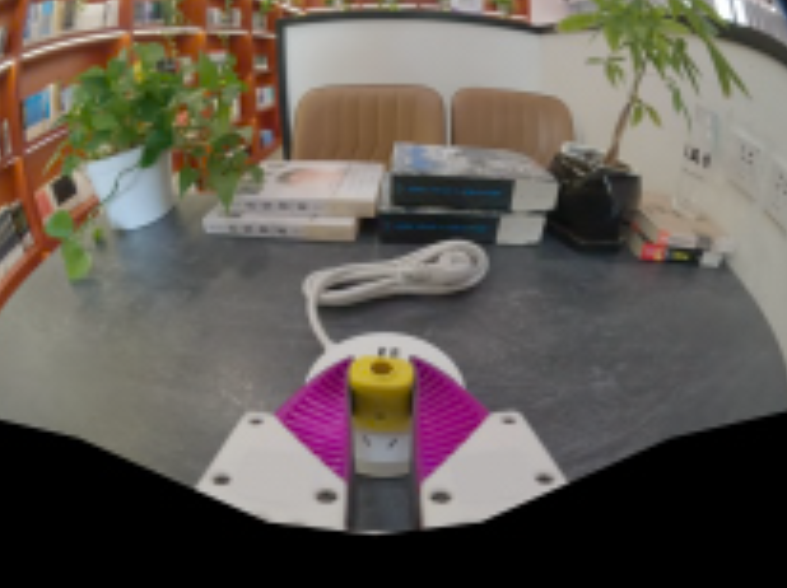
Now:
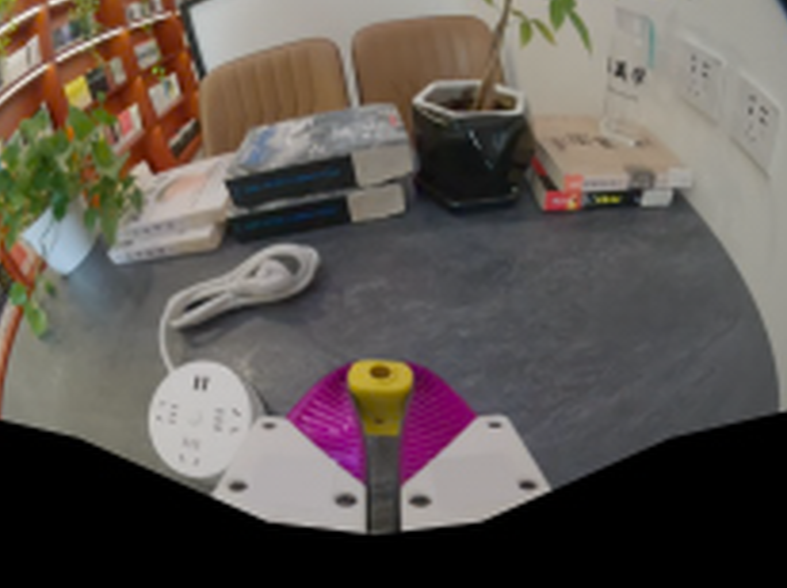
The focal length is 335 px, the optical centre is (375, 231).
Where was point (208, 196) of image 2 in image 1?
[350, 189]
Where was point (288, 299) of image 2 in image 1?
[454, 294]
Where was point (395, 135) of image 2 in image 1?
[544, 175]
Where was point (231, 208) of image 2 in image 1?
[386, 203]
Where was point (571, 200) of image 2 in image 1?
[658, 252]
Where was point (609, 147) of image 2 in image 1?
[680, 217]
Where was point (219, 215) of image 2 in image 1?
[367, 209]
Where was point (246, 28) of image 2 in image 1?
[337, 63]
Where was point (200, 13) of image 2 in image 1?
[293, 34]
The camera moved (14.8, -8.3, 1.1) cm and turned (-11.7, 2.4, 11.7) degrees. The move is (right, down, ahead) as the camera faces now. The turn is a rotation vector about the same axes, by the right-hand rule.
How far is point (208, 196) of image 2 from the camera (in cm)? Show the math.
In image 1: (350, 189)
Lens distortion: too large to triangulate
Estimated depth ≈ 38.9 cm
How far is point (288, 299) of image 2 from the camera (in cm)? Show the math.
In image 1: (454, 294)
Lens distortion: small
Without the rotation = (454, 294) rotated by (11.7, -2.4, -11.7) degrees = (442, 210)
Parallax in x = 442 - 288 = 154 px
Pixels from centre = 442 - 375 = 67 px
Depth = (focal length × move right - pixels from centre × move ahead) / parallax = (335 × 14.8 - 67 × 1.1) / 154 = (4958 - 73.7) / 154 = 4884.3 / 154 = 31.7 cm
